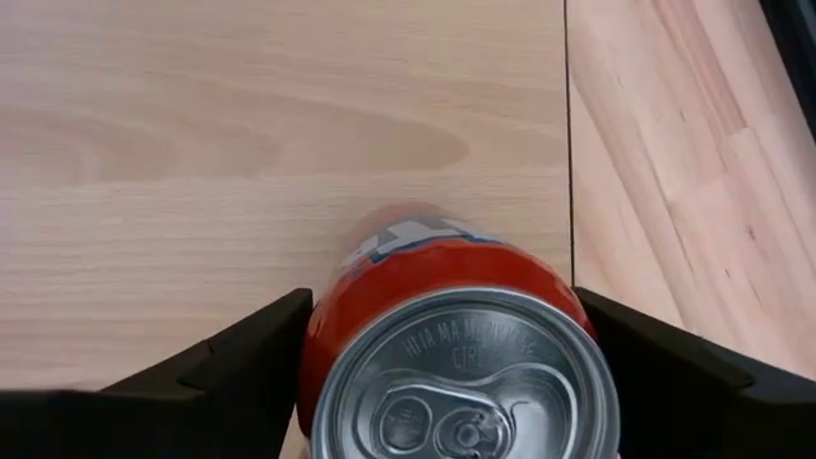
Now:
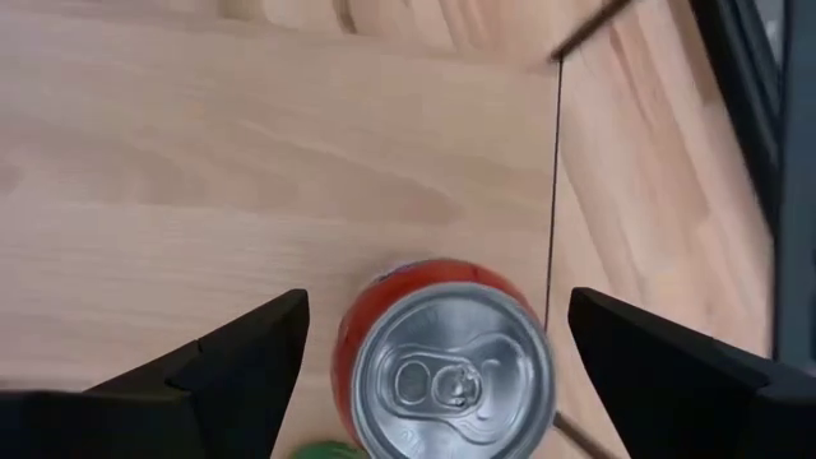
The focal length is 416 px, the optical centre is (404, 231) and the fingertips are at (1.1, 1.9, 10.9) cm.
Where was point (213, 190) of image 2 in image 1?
[186, 159]
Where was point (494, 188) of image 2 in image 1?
[499, 117]
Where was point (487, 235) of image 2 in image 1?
[498, 172]
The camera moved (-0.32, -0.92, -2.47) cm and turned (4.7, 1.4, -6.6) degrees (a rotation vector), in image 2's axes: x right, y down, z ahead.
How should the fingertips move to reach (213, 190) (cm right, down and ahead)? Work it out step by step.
Match in image 1: (186, 159)
Lens distortion: small
Corrected for the turn = (186, 159) rotated by (-4.7, -1.4, 6.6) degrees = (184, 168)
Shift in x = 184 - 213 = -29 px
Pixels from centre = 184 - 404 = -220 px
Depth = (focal length · move right - pixels from centre · move ahead) / shift = (416 · (-0.32) - (-220) · (-2.47)) / (-29) = (-133.12 - 543.4) / (-29) = -676.52 / (-29) = 23.3 cm
Right of the camera = (x - centre x) · depth / focal length = (213 - 404) · 23.3 / 416 = -10.7 cm
Down from the camera = (y - centre y) · depth / focal length = (190 - 231) · 23.3 / 416 = -2.3 cm
From the fingertips = (right, down, depth) - fingertips = (-10.7, -2.3, 23.3) - (1.1, 1.9, 10.9) = (-11.8, -4.2, 12.4) cm
Would closing now pinch that exact spot? no
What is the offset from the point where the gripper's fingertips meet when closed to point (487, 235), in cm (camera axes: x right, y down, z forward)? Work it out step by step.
Match in image 1: (498, 172)
Lens distortion: small
Corrected for the turn = (498, 172) rotated by (-4.7, -1.4, 6.6) degrees = (491, 217)
Shift in y = 217 - 235 = -18 px
Pixels from centre = 217 - 231 = -14 px
Depth = (focal length · move down - pixels from centre · move ahead) / shift = (416 · (-0.92) - (-14) · (-2.47)) / (-18) = (-382.72 - 34.58) / (-18) = -417.3 / (-18) = 23.2 cm
Right of the camera = (x - centre x) · depth / focal length = (487 - 404) · 23.2 / 416 = 4.6 cm
Down from the camera = (y - centre y) · depth / focal length = (235 - 231) · 23.2 / 416 = 0.2 cm
From the fingertips = (right, down, depth) - fingertips = (4.6, 0.2, 23.2) - (1.1, 1.9, 10.9) = (3.5, -1.7, 12.3) cm
Would closing now pinch that exact spot? no
